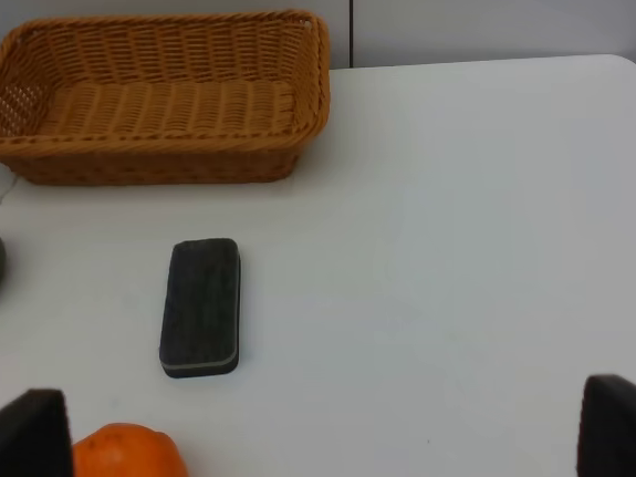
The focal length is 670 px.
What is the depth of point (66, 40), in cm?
63.0
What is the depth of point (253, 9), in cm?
65.4
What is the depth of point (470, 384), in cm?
42.3
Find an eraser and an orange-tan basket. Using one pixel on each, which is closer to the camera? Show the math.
Eraser: at (200, 306), depth ~ 45.1 cm
Orange-tan basket: at (148, 100), depth ~ 64.3 cm
Comparison: 45.1 < 64.3
Closer: eraser
